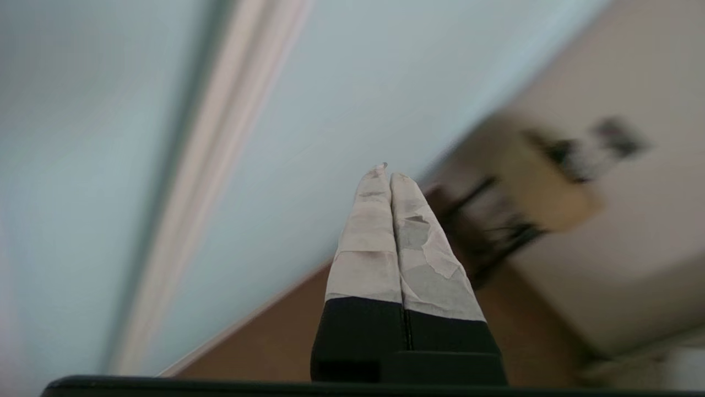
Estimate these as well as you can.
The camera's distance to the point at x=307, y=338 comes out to 105.1 centimeters.
